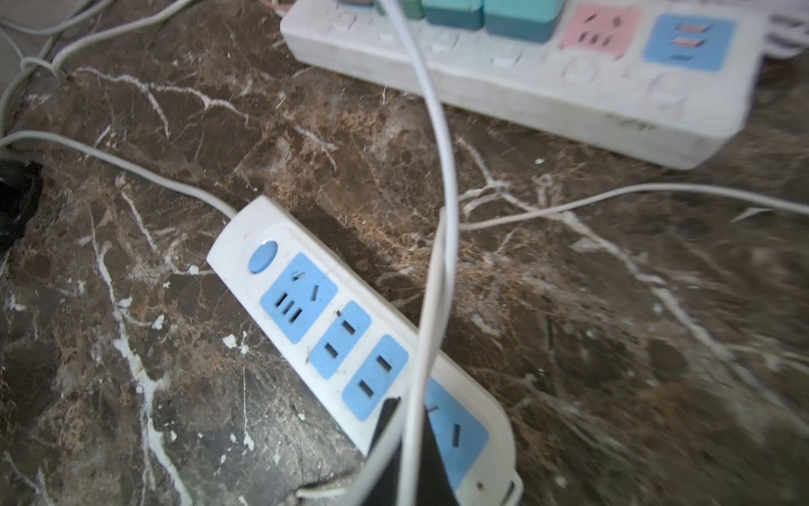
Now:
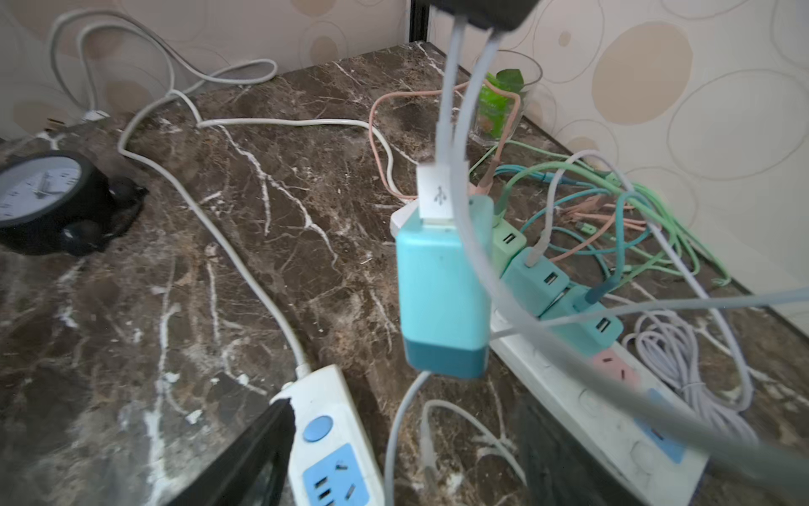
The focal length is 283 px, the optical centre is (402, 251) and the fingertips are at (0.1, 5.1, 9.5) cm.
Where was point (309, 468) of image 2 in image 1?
[265, 294]
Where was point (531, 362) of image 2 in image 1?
[492, 71]
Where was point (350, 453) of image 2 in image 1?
[304, 260]
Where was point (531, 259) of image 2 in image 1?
out of view
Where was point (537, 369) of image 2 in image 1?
[501, 75]
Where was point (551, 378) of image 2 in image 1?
[523, 72]
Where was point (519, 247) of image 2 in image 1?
out of view
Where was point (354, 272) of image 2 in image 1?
[271, 120]
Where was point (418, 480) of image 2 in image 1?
[405, 265]
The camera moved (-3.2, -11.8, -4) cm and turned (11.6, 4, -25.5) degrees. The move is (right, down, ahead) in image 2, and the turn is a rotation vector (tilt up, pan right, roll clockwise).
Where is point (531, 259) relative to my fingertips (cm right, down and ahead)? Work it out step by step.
In image 1: out of view, so can't triangulate
Estimated depth ≈ 21.3 cm
Right of the camera = (x − centre x) × depth ÷ focal length = (531 − 402) × 21.3 ÷ 283 = 9.7 cm
Down from the camera = (y − centre y) × depth ÷ focal length = (259 − 251) × 21.3 ÷ 283 = 0.6 cm
From the fingertips = (right, down, depth) − fingertips = (9.7, 0.6, 21.3) − (0.1, 5.1, 9.5) = (9.6, -4.5, 11.8) cm
Would the fingertips close on that exact spot? no
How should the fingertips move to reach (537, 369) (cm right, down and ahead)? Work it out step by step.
In image 1: (501, 75)
Lens distortion: small, but non-square pixels can throw off triangulation
Estimated depth ≈ 22.3 cm
Right of the camera ≈ 10.6 cm
Down from the camera ≈ 8.7 cm
From the fingertips = (right, down, depth) − fingertips = (10.6, 8.7, 22.3) − (0.1, 5.1, 9.5) = (10.5, 3.6, 12.8) cm
Would the fingertips close on that exact spot? no
